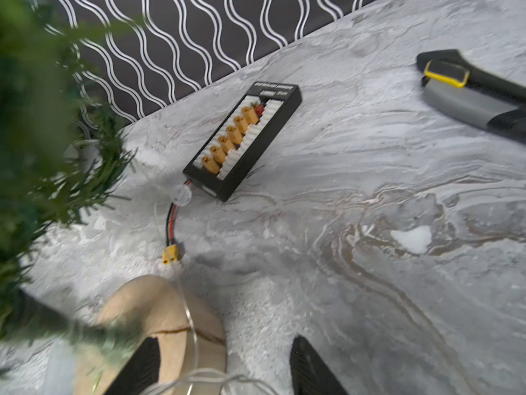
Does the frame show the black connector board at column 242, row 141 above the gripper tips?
yes

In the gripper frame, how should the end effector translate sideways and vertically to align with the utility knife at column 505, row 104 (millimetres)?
right by 176 millimetres, up by 71 millimetres

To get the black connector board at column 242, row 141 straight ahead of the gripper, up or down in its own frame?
up

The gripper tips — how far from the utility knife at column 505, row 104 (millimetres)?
roughly 221 millimetres

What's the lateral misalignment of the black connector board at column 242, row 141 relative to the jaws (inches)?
right by 0.5 inches

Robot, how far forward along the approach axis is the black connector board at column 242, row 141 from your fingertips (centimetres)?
roughly 21.5 centimetres

